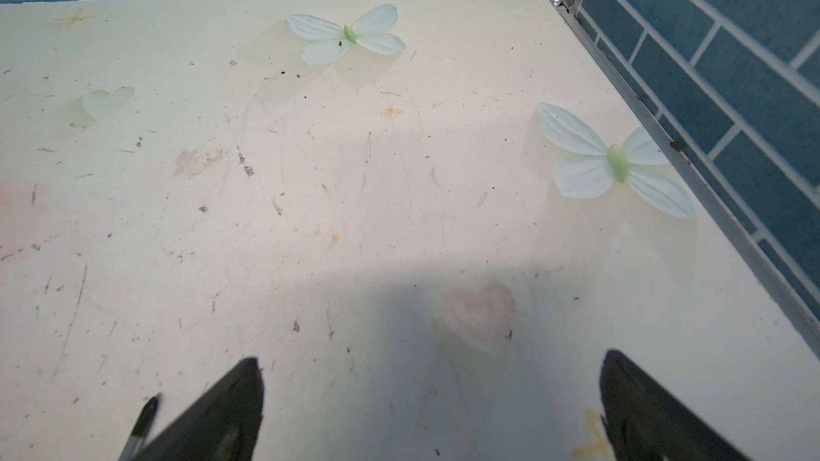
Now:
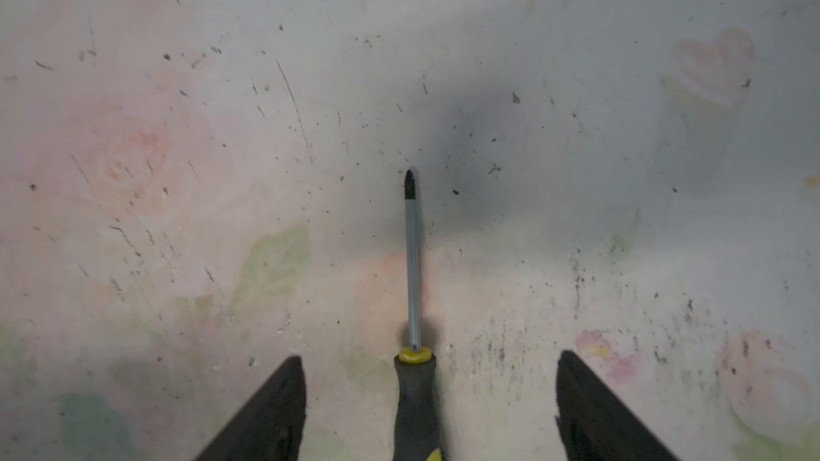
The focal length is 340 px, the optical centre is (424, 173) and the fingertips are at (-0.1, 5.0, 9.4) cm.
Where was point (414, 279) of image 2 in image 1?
out of view
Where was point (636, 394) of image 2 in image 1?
out of view
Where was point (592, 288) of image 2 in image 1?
out of view
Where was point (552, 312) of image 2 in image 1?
out of view
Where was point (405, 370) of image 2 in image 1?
out of view
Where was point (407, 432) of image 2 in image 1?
out of view
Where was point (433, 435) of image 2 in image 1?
out of view
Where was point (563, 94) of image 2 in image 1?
[342, 327]
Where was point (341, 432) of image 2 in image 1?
out of view
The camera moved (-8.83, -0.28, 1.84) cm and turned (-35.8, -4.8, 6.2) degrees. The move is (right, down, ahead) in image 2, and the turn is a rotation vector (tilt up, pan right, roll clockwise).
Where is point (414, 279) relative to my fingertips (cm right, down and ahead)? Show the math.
Same point in image 1: out of view, so can't triangulate
Estimated depth ~ 15.9 cm
Right of the camera ~ -0.4 cm
Down from the camera ~ 4.6 cm
From the fingertips = (right, down, depth) - fingertips = (-0.4, 4.6, 15.9) - (-0.1, 5.0, 9.4) = (-0.3, -0.4, 6.5) cm
Between the fingers? no
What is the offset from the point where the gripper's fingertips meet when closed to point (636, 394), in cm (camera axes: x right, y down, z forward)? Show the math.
Same point in image 1: out of view, so can't triangulate
Estimated depth ~ 14.9 cm
Right of the camera ~ 9.3 cm
Down from the camera ~ 9.1 cm
From the fingertips = (right, down, depth) - fingertips = (9.3, 9.1, 14.9) - (-0.1, 5.0, 9.4) = (9.4, 4.1, 5.5) cm
Between the fingers? no
